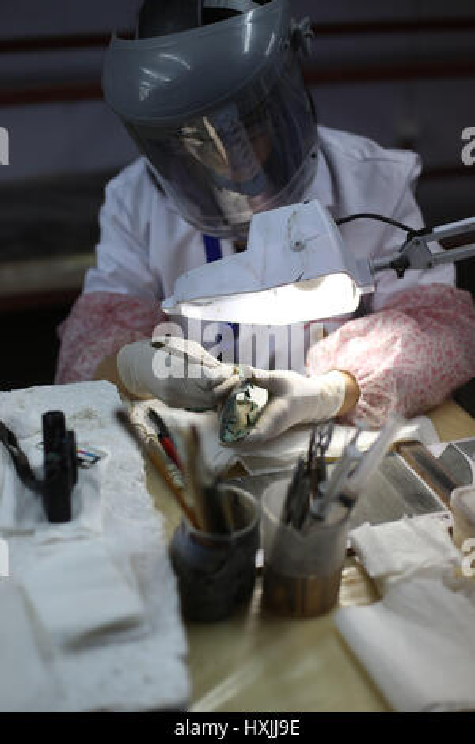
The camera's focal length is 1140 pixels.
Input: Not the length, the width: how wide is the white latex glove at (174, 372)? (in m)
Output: 0.08m.
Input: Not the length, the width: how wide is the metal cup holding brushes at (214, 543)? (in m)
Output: 0.09m.
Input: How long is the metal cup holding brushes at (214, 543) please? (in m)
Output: 0.19m.
